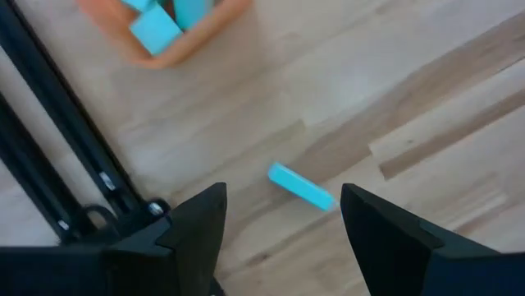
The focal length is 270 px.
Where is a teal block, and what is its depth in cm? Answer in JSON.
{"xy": [303, 187], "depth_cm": 23.9}
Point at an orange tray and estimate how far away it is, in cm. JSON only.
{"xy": [164, 24], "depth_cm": 20.9}
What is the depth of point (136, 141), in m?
0.251
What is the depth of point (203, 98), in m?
0.251
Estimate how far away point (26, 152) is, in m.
0.229
